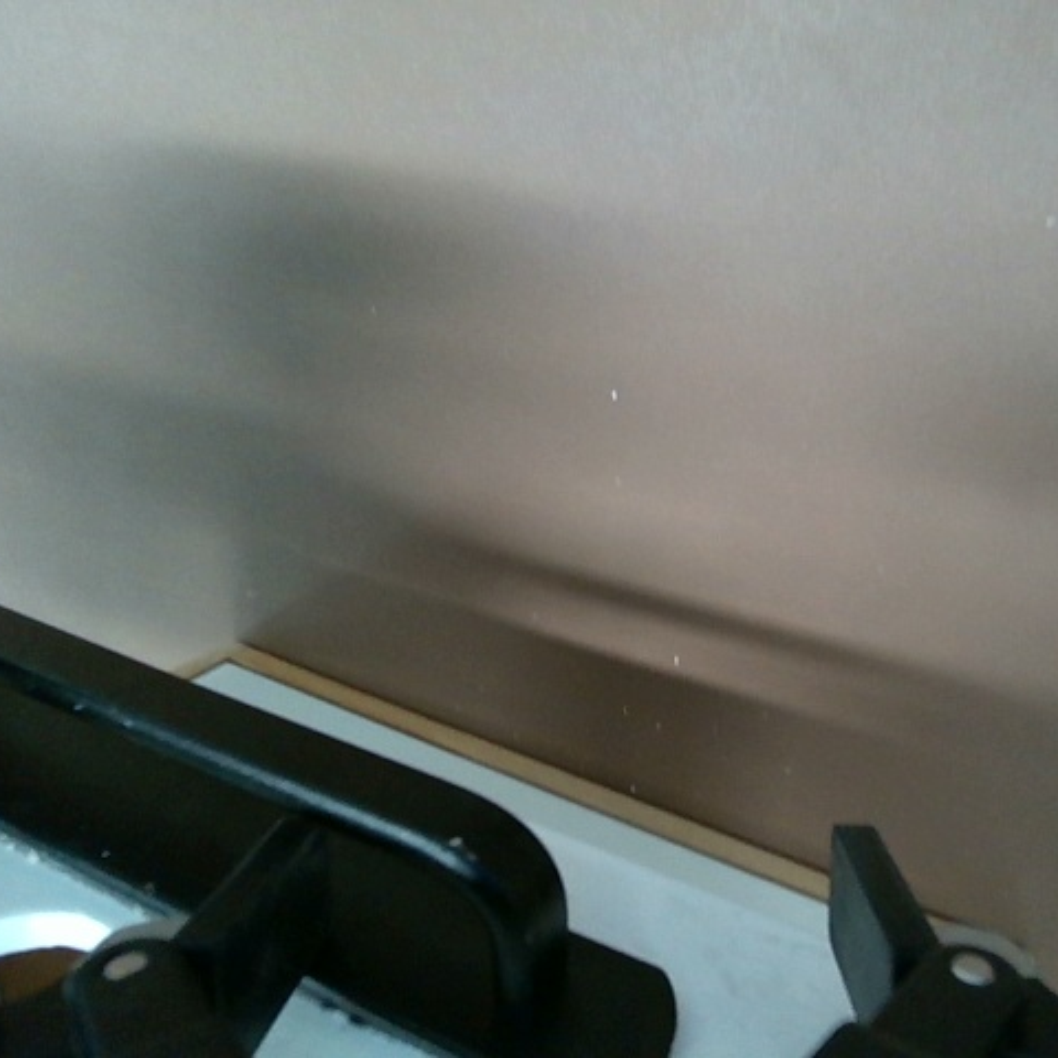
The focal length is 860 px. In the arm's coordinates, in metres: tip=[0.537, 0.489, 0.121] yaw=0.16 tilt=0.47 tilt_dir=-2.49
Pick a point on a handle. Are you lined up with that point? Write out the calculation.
Handle: at (221, 728)
Spot straight below the gripper: (588, 842)
Error right in the picture ≈ -0.062 m
Error up in the picture ≈ 0.026 m
Picture right, in the arm's axes = (cos(yaw), sin(yaw)) = (cos(0.16), sin(0.16)) = (0.987, 0.159)
Picture up, in the arm's axes = (-sin(yaw), cos(yaw)) = (-0.159, 0.987)
Move = error right · picture right + error up · picture up = -0.062 · (0.987, 0.159) + 0.026 · (-0.159, 0.987) = (-0.065, 0.016) m
New position = tip + move = (0.537, 0.489) + (-0.065, 0.016) = (0.472, 0.505) m
Distance to move = √((-0.065)² + 0.016²) = 0.067 m
Lined up (within 0.02 m)? 0.067 ≥ 0.02, so no
